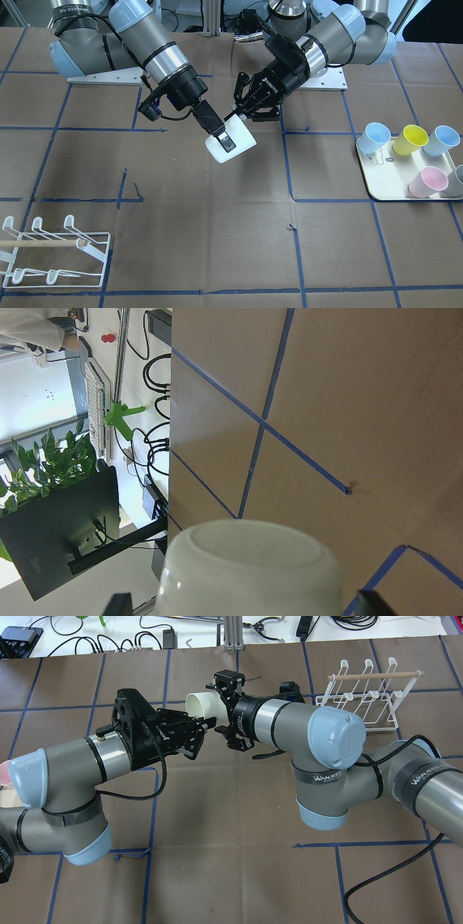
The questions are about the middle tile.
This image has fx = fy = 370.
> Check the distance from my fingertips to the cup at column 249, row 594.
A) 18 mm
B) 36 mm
B)
